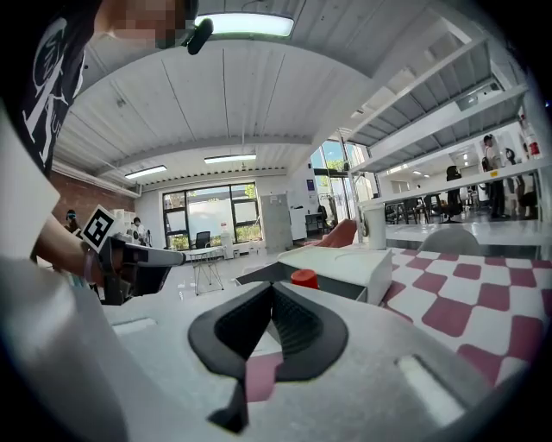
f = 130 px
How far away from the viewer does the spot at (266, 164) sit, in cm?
About 425.2 centimeters from the camera.
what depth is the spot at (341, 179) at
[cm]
Close to 568.4 centimeters.
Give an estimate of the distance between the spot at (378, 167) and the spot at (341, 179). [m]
roughly 4.863 meters
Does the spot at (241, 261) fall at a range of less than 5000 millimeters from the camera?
yes
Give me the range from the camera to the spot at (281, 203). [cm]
Around 425.8 centimeters.
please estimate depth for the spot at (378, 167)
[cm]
It's roughly 136.9 centimeters from the lens.
